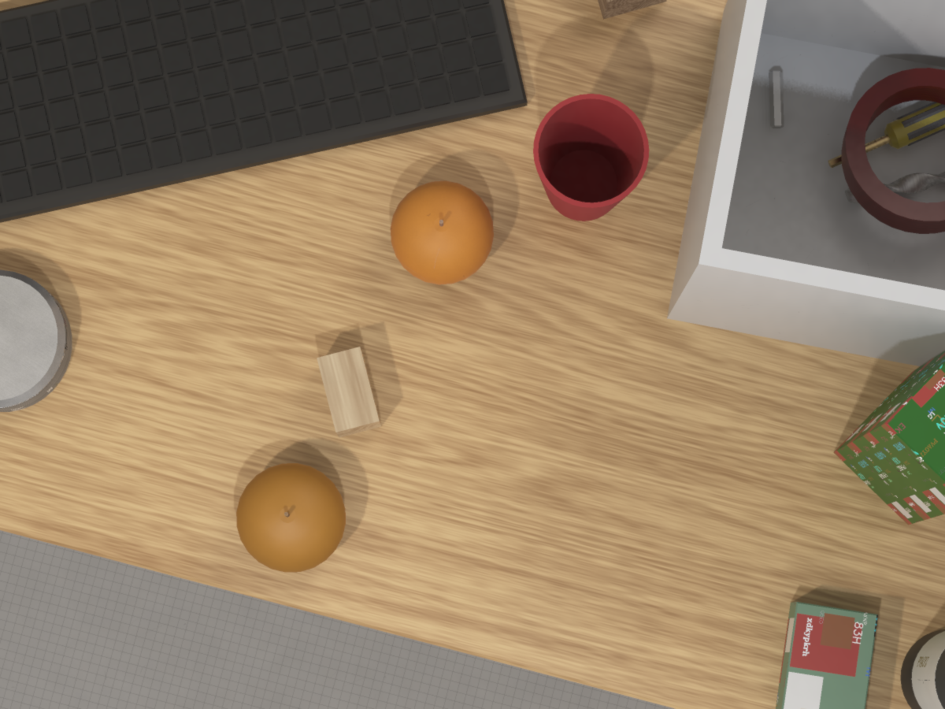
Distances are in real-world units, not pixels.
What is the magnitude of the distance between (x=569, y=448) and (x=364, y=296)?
0.159 meters

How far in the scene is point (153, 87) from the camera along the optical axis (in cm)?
156.5

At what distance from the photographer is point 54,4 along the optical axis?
5.165 ft

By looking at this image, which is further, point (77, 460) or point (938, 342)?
point (77, 460)

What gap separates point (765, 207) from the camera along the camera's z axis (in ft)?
5.152

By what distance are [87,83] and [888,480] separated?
1.803ft

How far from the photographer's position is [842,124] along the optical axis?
1577 millimetres

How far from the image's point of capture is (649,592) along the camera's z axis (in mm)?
1545

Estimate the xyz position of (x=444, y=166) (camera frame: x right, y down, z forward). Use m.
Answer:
(-0.018, -0.118, 1.576)

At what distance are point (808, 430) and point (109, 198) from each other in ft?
1.507

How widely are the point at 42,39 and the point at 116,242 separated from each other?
0.134 meters

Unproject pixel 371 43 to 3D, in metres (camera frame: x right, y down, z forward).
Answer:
(-0.063, -0.194, 1.568)

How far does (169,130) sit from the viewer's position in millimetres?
1562

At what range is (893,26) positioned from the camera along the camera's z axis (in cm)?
151.2

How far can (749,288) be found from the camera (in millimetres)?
1395

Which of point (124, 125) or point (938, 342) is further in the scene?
point (124, 125)
